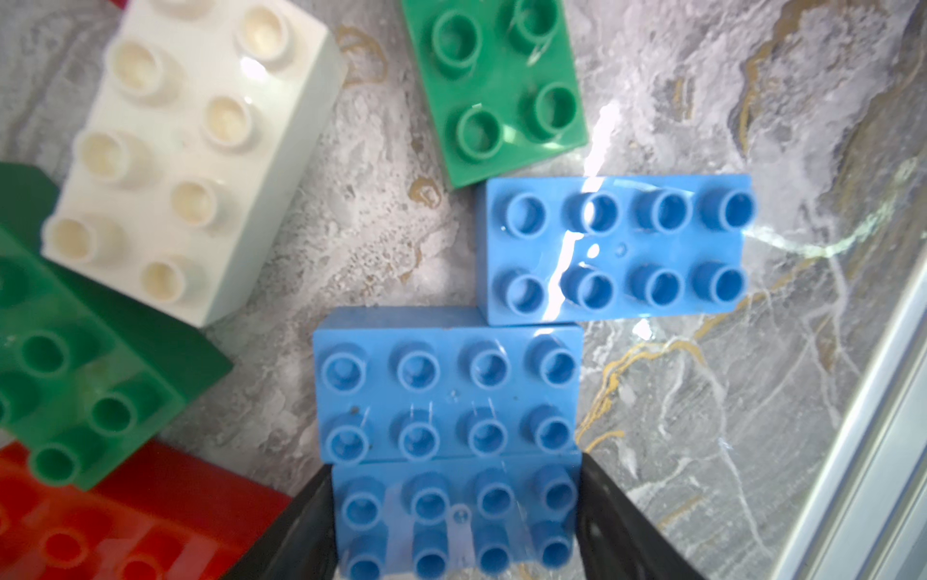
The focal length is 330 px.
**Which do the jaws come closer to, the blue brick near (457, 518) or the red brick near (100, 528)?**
the blue brick

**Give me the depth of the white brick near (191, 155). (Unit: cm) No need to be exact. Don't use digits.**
six centimetres

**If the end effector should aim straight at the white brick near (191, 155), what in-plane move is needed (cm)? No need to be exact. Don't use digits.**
five centimetres left, eight centimetres up

